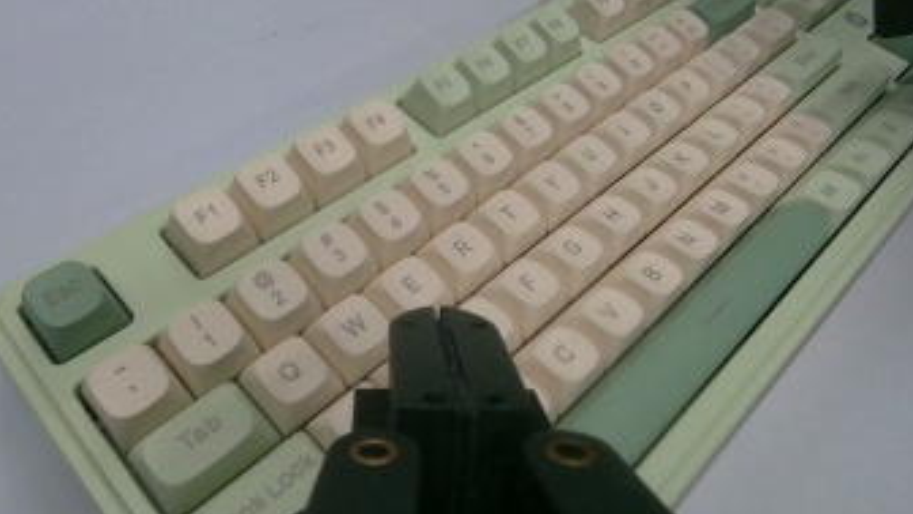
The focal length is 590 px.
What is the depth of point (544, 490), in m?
0.063
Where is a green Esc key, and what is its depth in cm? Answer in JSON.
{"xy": [72, 308], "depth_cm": 13.0}
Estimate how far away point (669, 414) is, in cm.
13.6
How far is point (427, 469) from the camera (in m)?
0.075
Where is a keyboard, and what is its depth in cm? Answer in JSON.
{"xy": [631, 180], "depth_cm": 17.5}
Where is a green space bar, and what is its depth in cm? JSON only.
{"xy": [637, 398], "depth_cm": 13.7}
